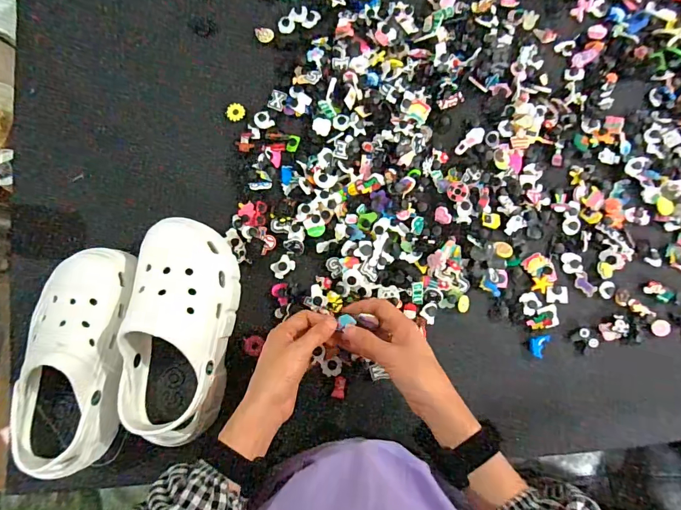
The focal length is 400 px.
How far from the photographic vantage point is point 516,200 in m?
0.53

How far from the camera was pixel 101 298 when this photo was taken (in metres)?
0.43

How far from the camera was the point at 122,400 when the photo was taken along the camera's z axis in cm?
41.2

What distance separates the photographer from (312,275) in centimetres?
51.6

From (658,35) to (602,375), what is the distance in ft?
1.52

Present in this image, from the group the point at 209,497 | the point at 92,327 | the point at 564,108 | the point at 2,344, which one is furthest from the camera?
the point at 2,344

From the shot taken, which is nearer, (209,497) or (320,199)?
(209,497)

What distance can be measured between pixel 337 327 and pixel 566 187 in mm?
357

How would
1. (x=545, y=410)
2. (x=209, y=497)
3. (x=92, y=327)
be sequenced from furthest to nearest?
(x=545, y=410)
(x=92, y=327)
(x=209, y=497)

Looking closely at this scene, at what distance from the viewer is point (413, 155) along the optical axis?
0.53 m

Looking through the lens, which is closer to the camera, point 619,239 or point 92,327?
point 92,327

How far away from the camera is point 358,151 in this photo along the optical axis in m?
0.53

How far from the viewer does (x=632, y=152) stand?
540mm

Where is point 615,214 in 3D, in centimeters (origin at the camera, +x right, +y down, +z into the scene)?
(35.5, -5.3, 53.5)

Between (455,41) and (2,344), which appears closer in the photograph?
(455,41)

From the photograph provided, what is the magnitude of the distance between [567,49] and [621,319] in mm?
369

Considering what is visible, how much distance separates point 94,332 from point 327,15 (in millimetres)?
500

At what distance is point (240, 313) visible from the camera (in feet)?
1.65

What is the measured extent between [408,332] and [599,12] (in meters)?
0.53

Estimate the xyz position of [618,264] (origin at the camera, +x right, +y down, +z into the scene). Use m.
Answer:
(0.351, 0.011, 0.524)

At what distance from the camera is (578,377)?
0.51 meters

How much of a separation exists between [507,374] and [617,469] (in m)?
0.61

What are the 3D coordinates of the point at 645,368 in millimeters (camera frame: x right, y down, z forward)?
(377, 141, 515)
